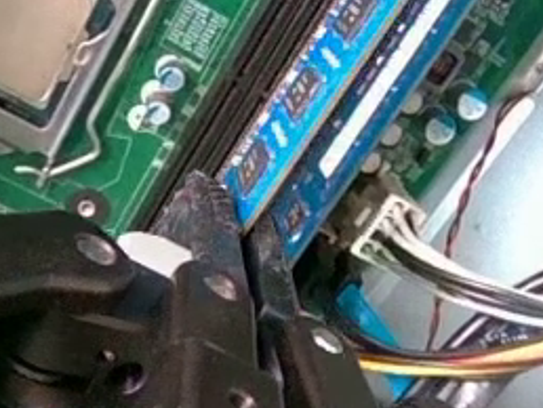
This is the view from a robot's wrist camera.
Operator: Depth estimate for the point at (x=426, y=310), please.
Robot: 26.1cm
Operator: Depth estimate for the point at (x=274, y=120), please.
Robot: 17.8cm
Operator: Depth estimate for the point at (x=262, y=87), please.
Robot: 21.6cm
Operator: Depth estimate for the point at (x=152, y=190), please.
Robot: 22.6cm
